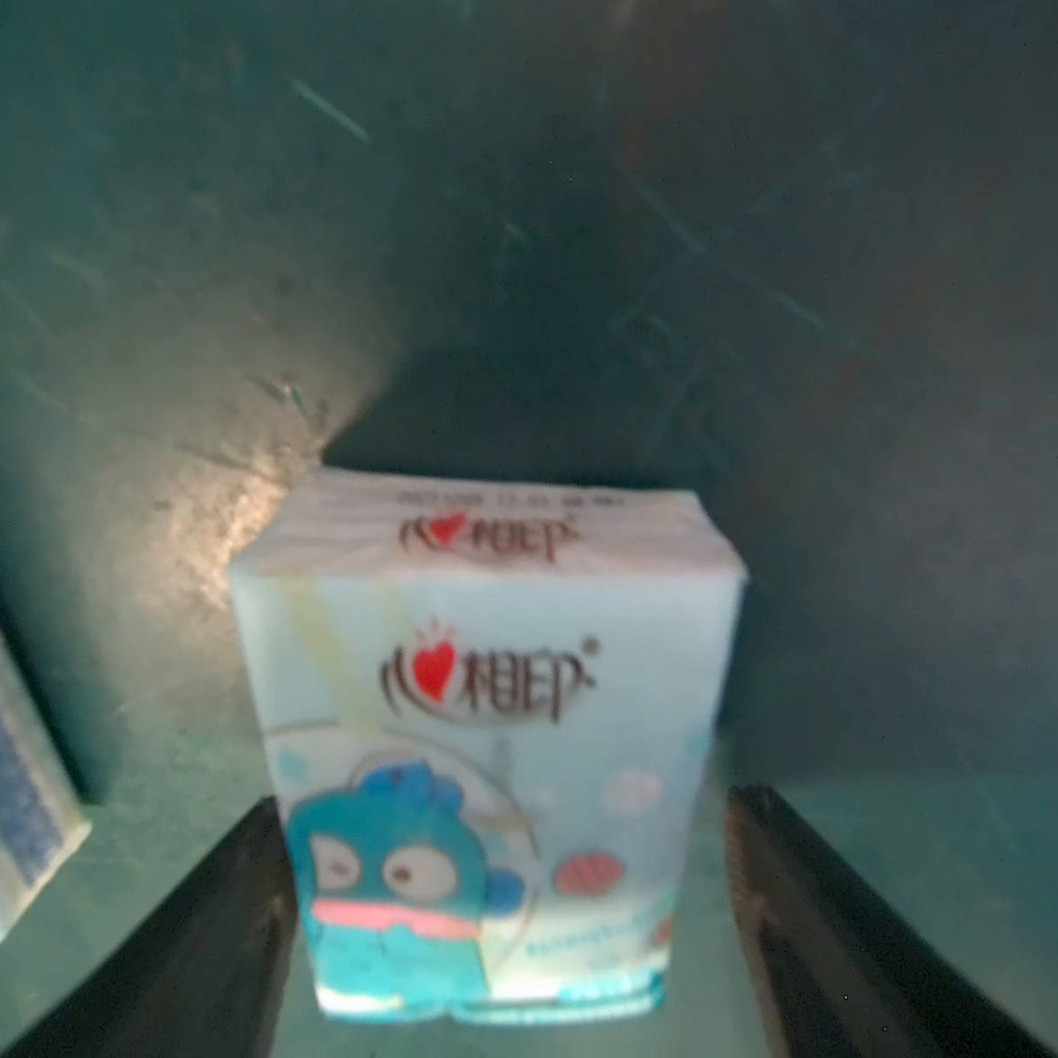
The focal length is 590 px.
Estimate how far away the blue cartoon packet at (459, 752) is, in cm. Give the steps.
Actual size ≈ 5.0 cm
Edges: (264, 738), (706, 770)
Size in the image = sqrt((706 - 264)^2 + (770 - 738)^2) = 443 px
Distance = focal length * actual size / size in the image = 590 * 5.0 / 443 = 6.7 cm
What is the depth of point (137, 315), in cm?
7.8
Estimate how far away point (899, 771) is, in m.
0.10
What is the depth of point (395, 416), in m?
0.08
